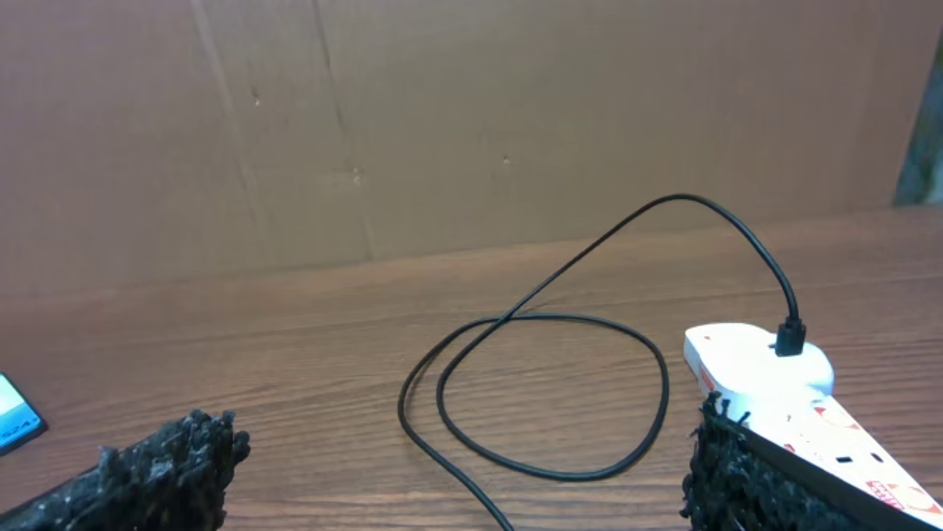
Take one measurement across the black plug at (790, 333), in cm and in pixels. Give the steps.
Physical span: about 2.3 cm
Endpoints: (787, 354), (794, 318)
Apparent span = sqrt((794 - 787)^2 + (354 - 318)^2) = 37 px
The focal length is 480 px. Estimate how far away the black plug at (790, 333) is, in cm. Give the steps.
Depth = focal length * physical span / apparent span = 480 * 2.3 / 37 = 29.8 cm
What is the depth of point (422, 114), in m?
0.570
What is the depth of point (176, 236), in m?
0.657
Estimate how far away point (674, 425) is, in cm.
32.0
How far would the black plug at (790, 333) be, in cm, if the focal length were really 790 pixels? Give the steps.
Depth = focal length * physical span / apparent span = 790 * 2.3 / 37 = 49.1 cm
